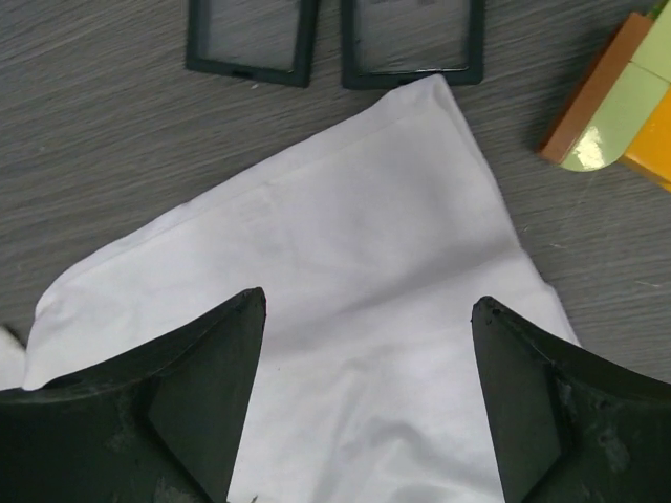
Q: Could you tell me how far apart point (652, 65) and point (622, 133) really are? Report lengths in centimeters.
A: 2.8 cm
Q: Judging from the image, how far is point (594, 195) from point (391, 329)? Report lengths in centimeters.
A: 12.8 cm
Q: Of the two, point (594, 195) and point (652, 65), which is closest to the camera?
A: point (652, 65)
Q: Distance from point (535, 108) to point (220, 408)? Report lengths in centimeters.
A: 19.3 cm
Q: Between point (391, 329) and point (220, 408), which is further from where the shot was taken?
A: point (391, 329)
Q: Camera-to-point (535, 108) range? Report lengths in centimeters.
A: 21.3 cm
